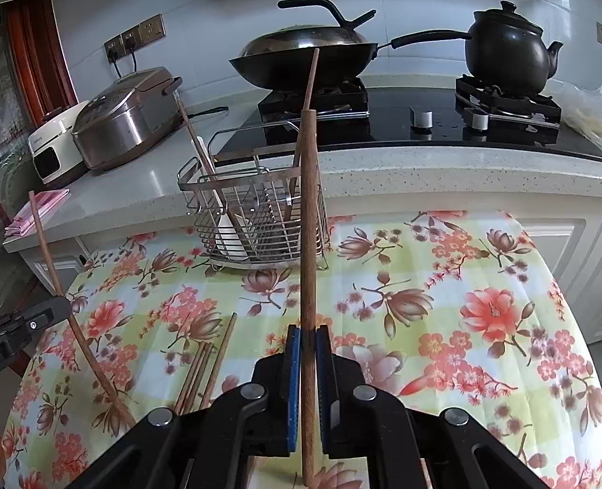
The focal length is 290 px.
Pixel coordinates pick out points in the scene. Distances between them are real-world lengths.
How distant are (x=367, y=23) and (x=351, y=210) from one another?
0.678 meters

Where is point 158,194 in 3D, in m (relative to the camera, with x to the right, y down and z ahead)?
(-0.227, -0.082, 0.427)

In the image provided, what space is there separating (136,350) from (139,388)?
60 mm

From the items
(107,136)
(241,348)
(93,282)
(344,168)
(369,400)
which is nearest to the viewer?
(369,400)

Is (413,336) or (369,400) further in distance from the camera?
(413,336)

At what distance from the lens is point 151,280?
16.58 inches

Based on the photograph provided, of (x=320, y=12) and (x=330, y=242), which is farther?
(x=320, y=12)

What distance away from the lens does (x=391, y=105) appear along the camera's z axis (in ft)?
1.900

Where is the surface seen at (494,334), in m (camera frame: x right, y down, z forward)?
(0.208, 0.094, 0.255)

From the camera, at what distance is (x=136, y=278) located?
43.3 centimetres

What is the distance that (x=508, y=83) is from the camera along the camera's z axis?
444mm

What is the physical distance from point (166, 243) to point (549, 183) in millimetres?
652

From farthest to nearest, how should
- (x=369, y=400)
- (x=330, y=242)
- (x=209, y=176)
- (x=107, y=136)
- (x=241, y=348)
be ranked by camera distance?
(x=107, y=136)
(x=330, y=242)
(x=209, y=176)
(x=241, y=348)
(x=369, y=400)

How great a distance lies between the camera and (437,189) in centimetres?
36.5

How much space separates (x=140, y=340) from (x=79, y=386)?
122 millimetres

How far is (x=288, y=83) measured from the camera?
50.1 cm

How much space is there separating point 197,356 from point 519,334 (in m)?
0.364

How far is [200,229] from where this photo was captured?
369mm

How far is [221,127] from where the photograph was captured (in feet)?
2.183

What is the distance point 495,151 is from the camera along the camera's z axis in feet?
1.204

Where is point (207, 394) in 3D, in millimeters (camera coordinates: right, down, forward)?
(-96, 151, 260)

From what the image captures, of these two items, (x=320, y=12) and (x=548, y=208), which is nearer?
(x=548, y=208)

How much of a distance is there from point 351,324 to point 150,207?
1.168 ft
